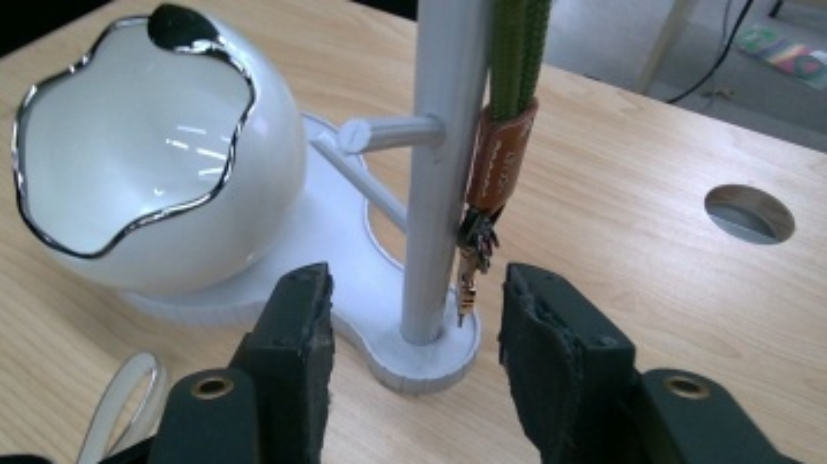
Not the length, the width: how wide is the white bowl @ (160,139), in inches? Around 4.8 in.
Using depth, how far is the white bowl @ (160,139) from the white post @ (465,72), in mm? Around 208 mm.
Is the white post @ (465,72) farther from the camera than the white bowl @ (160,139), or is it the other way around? The white bowl.
